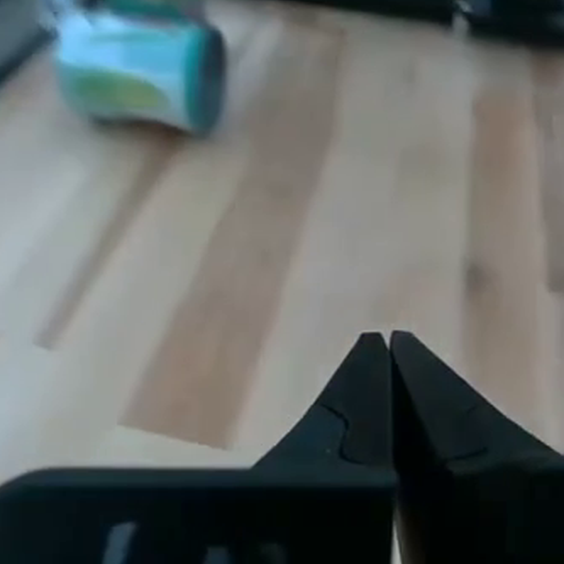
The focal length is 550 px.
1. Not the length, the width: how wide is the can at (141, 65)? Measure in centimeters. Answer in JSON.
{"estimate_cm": 6.1}
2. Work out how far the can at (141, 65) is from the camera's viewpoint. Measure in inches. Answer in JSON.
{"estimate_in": 12.8}
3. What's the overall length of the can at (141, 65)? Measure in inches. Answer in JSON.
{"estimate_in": 4.0}
